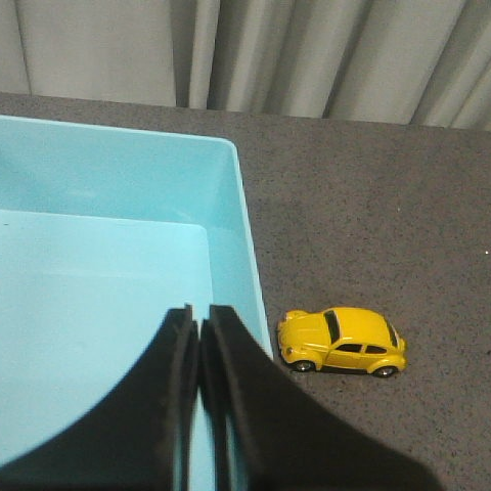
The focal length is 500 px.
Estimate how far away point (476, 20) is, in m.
0.66
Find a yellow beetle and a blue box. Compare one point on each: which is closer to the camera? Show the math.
Yellow beetle: pixel (343, 338), depth ≈ 39.0 cm
Blue box: pixel (40, 248), depth ≈ 45.4 cm
Comparison: 39.0 < 45.4
Closer to the camera: yellow beetle
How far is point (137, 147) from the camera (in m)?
0.44
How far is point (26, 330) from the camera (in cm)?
39.0
